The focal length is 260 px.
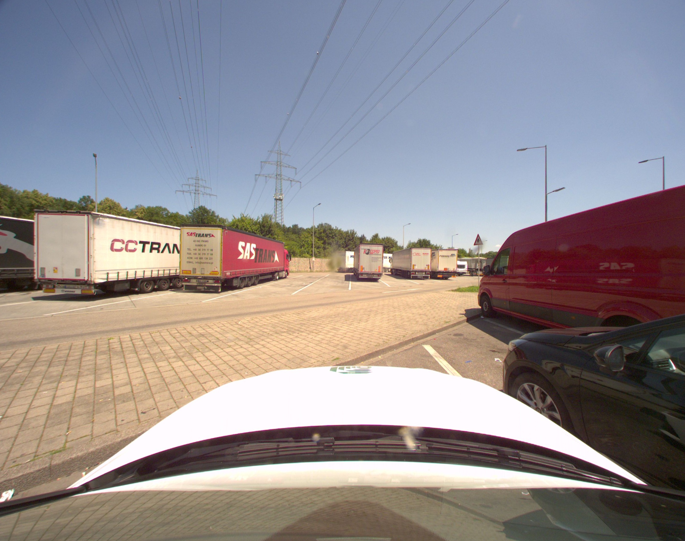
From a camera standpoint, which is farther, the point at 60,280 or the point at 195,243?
the point at 195,243

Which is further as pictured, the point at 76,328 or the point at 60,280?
the point at 60,280

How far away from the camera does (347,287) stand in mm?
20679

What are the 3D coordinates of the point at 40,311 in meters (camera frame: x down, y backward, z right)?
(1.57, -9.54, -11.43)

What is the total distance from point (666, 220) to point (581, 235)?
1.28 meters

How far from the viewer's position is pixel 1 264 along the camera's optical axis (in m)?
13.2

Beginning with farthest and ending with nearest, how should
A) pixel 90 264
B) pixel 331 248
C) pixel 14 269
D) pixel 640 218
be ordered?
pixel 331 248, pixel 14 269, pixel 90 264, pixel 640 218

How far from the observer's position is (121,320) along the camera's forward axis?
7749mm

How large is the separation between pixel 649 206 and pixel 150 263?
1916 centimetres

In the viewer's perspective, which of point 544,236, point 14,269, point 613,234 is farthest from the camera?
point 14,269

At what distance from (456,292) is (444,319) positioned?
795cm

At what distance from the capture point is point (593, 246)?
425 cm

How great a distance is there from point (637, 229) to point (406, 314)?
5.20 m

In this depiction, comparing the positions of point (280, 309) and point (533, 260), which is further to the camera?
point (280, 309)

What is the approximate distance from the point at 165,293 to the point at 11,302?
5594mm

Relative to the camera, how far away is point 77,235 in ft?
37.2

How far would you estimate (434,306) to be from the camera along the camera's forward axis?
9.42m

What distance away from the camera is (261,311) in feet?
29.5

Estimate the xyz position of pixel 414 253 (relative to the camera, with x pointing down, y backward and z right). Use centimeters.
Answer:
(-184, -3192, 836)

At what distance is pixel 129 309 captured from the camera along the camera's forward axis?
10.1 metres

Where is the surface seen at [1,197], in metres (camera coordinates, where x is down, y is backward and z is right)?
(-20.05, -73.29, -98.89)

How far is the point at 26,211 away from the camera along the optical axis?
73441 mm

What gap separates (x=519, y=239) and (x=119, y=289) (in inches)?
676
